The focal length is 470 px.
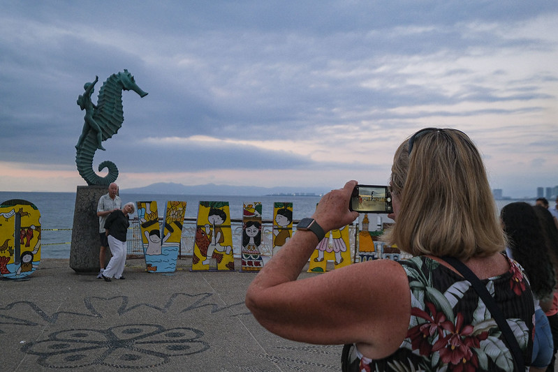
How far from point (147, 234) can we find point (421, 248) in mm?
10485

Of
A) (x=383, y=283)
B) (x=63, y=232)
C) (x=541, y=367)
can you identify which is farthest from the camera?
(x=63, y=232)

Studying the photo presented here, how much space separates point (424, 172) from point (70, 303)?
25.4 ft

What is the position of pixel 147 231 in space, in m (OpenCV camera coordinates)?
(-3.13, 1.08, 11.20)

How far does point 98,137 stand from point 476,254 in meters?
10.7

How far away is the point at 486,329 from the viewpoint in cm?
136

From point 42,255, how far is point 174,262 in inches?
818

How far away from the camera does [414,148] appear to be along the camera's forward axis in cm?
151

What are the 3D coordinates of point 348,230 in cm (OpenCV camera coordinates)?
(179, 116, 1216)

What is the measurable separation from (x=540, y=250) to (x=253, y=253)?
858cm

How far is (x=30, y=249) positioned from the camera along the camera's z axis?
1002cm

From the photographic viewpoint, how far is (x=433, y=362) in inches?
51.5

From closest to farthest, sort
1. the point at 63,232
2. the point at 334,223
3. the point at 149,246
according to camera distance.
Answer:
the point at 334,223 < the point at 149,246 < the point at 63,232

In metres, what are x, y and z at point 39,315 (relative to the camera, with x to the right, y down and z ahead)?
(-3.62, 1.96, 7.10)

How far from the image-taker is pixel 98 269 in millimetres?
10492

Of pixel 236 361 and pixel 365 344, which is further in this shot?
pixel 236 361

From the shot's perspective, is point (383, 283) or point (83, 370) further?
point (83, 370)

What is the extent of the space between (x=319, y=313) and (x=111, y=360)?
4741mm

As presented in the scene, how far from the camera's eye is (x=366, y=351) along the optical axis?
1.32 meters

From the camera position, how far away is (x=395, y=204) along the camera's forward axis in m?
1.58

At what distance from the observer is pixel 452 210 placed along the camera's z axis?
1.39 metres

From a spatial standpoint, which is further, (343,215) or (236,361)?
(236,361)

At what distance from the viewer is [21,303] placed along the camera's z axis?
25.5ft
